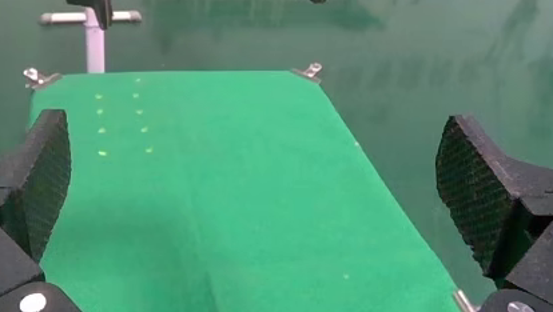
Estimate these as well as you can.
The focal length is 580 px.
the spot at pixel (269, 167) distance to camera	1019 millimeters
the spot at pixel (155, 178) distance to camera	961 millimeters
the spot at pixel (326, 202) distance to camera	965 millimeters
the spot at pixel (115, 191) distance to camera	925 millimeters
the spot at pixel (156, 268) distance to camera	811 millimeters
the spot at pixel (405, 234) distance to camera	929 millimeters
